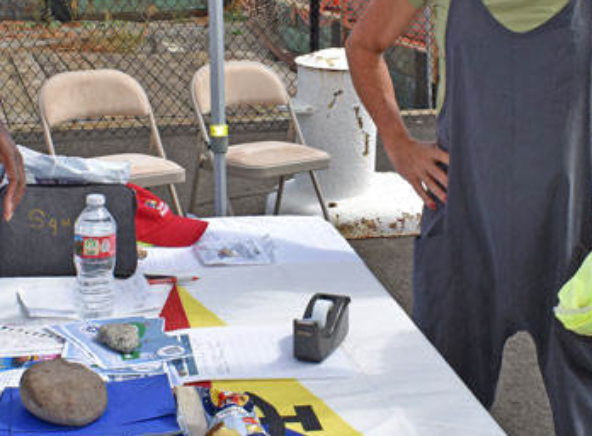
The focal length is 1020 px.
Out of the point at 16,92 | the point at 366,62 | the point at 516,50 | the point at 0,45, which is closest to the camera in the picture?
the point at 516,50

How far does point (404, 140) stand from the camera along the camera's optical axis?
247cm

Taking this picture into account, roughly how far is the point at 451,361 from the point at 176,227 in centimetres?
83

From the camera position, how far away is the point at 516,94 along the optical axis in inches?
84.1

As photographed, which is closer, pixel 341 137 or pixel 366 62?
pixel 366 62

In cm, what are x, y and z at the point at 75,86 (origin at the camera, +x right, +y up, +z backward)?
(-107, 64, -493)

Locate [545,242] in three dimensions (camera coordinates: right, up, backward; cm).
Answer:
(54, -5, -220)

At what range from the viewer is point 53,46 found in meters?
11.1

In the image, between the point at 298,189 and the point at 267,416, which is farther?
the point at 298,189

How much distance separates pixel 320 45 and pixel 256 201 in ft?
10.0

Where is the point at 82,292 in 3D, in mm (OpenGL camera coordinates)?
(-479, -164, -2313)

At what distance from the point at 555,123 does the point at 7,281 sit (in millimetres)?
1302

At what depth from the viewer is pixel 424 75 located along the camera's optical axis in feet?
28.9

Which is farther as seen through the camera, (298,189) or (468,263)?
(298,189)

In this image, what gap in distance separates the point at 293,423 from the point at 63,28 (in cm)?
1127

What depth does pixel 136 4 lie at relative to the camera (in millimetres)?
13733

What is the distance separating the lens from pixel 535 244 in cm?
219

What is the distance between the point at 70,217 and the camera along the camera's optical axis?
97.5 inches

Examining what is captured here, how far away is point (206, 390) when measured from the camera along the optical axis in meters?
1.84

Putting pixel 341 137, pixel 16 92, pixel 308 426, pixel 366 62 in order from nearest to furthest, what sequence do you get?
pixel 308 426
pixel 366 62
pixel 341 137
pixel 16 92

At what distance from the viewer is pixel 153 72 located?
33.2 feet

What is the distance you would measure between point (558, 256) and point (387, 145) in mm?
553

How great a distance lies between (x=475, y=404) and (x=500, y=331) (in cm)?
52
